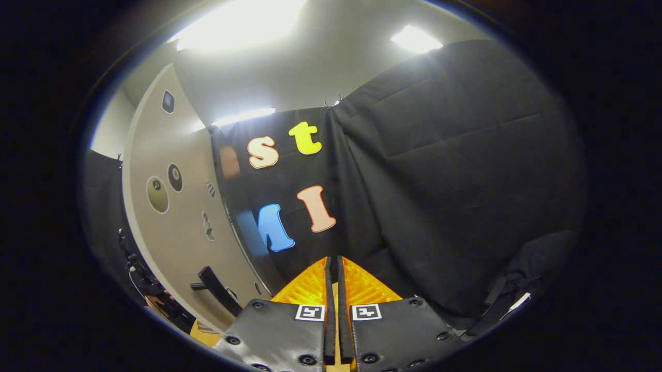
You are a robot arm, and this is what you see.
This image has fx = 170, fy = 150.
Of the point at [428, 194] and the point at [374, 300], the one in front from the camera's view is the point at [374, 300].
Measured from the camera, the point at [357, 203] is 1.020m away.
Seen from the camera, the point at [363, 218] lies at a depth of 1.000m.
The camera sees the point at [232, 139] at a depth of 0.826m.
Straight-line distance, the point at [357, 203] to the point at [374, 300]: 0.963m.
